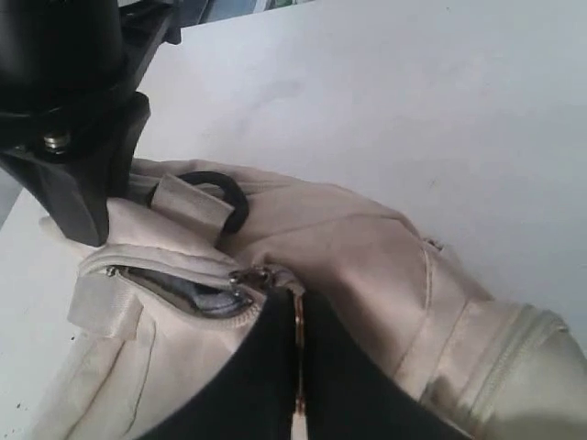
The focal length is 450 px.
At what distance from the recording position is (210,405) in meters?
0.068

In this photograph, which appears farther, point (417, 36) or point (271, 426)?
point (417, 36)

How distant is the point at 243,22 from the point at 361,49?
216mm

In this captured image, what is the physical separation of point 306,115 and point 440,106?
5.56 inches

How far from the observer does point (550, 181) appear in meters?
0.340

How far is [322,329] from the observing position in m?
0.093

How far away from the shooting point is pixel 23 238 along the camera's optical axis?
590mm

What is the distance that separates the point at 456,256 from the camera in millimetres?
344

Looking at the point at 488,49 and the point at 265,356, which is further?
the point at 488,49

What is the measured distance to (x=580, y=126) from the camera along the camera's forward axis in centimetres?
35.1

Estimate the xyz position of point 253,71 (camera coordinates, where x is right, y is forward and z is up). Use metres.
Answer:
(-0.049, 0.575, 0.164)

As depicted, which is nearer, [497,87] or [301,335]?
[301,335]

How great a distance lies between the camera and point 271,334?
0.298 feet

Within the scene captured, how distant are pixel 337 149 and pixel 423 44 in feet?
0.470

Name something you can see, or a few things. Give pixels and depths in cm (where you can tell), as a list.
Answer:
- cream-white duffel bag (367, 248)
- black D-ring (230, 192)
- slider (258, 278)
- white table (413, 82): 44.8 cm

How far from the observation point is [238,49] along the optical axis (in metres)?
0.612

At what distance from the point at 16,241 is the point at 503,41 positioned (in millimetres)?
614

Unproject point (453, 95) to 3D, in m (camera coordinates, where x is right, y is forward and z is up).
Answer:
(0.149, 0.420, 0.096)
